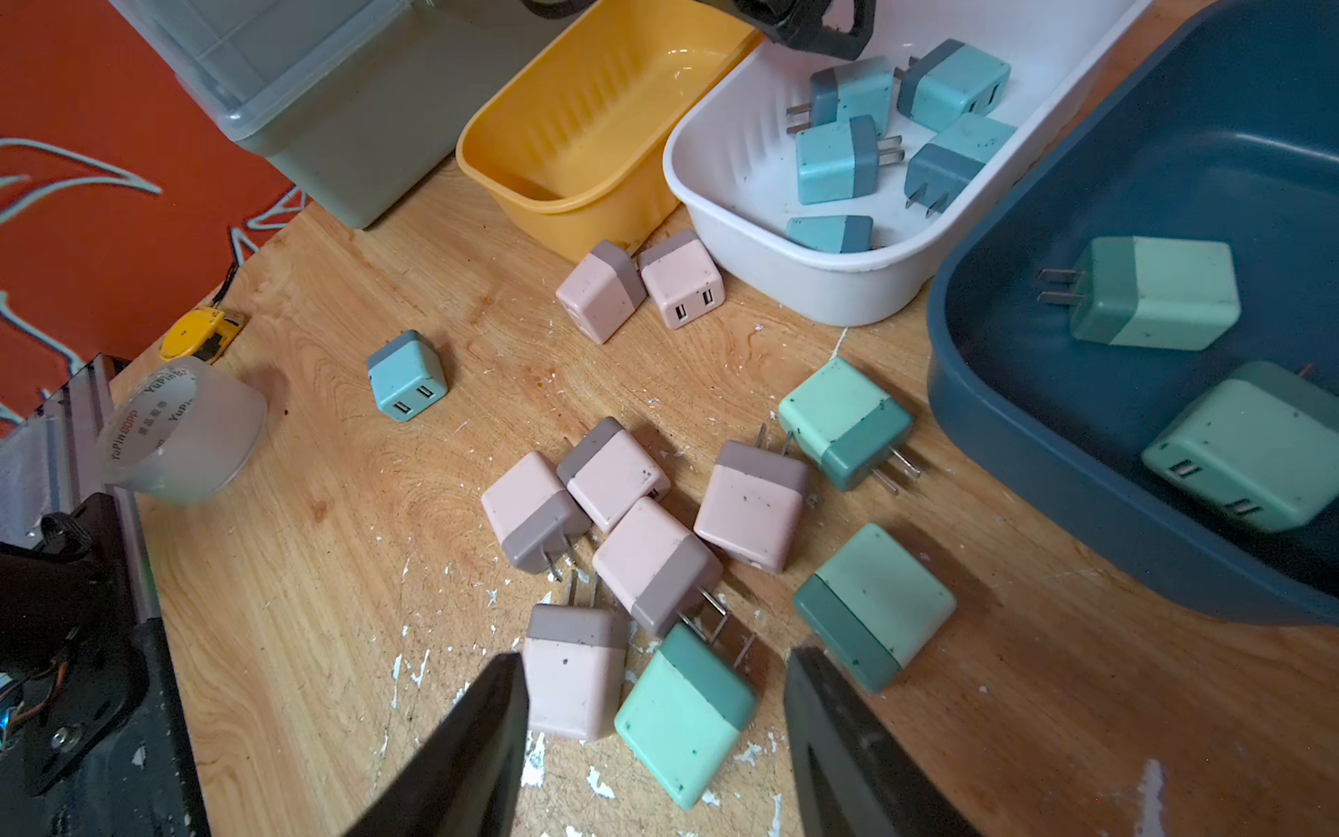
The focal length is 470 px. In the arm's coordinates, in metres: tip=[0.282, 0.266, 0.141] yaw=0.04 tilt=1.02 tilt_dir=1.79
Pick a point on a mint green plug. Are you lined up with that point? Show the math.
Mint green plug: pixel (685, 713)
Going straight down, the gripper lands at: (727, 691)
Error right in the picture ≈ -0.017 m
Error up in the picture ≈ -0.007 m
Picture right, in the arm's axes = (cos(yaw), sin(yaw)) = (cos(0.04), sin(0.04)) = (0.999, 0.040)
Picture up, in the arm's axes = (-sin(yaw), cos(yaw)) = (-0.040, 0.999)
Move = error right × picture right + error up × picture up = -0.017 × (0.999, 0.040) + (-0.007) × (-0.040, 0.999) = (-0.017, -0.008) m
New position = tip + move = (0.282, 0.266) + (-0.017, -0.008) = (0.265, 0.258) m
Distance to move = √((-0.017)² + (-0.008)²) = 0.019 m
Lined up (within 0.02 m)? 0.019 < 0.02, so yes
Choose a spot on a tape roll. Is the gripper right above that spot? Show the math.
Tape roll: pixel (183, 434)
Going straight down, the gripper lands at: (727, 691)
Error right in the picture ≈ -0.367 m
Error up in the picture ≈ 0.142 m
Picture right, in the arm's axes = (cos(yaw), sin(yaw)) = (cos(0.04), sin(0.04)) = (0.999, 0.040)
Picture up, in the arm's axes = (-sin(yaw), cos(yaw)) = (-0.040, 0.999)
Move = error right × picture right + error up × picture up = -0.367 × (0.999, 0.040) + 0.142 × (-0.040, 0.999) = (-0.372, 0.127) m
New position = tip + move = (0.282, 0.266) + (-0.372, 0.127) = (-0.090, 0.393) m
Distance to move = √((-0.372)² + 0.127²) = 0.393 m
Lined up (within 0.02 m)? 0.393 ≥ 0.02, so no
